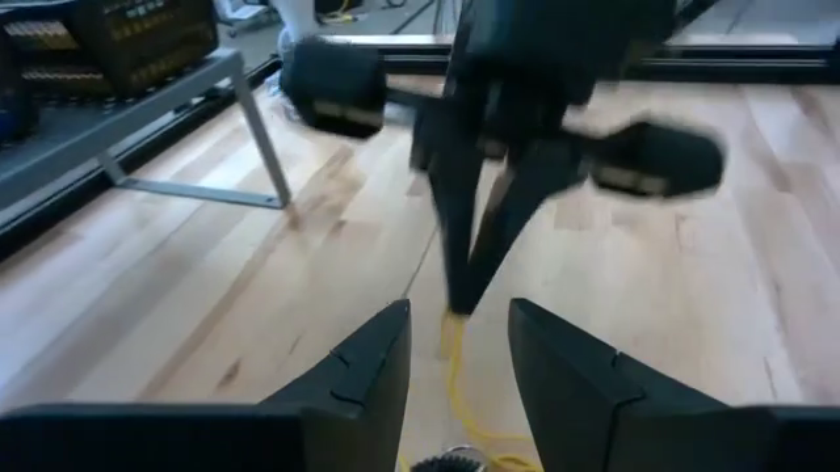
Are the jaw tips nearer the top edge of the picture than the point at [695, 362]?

yes

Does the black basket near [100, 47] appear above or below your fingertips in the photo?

above

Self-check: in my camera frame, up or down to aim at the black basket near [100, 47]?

up

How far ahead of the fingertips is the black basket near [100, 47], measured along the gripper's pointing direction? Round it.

14 cm

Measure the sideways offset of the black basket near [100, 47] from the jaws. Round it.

left by 18 cm

